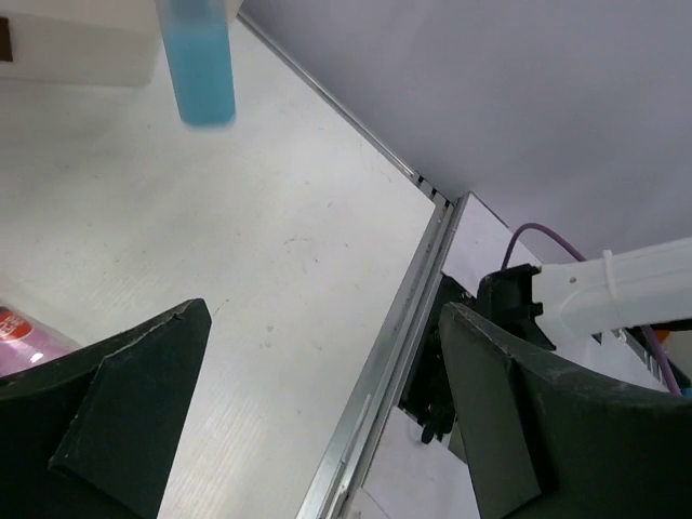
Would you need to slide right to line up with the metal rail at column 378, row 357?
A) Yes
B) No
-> A
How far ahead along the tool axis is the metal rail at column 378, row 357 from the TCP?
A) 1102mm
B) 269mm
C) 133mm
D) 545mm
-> C
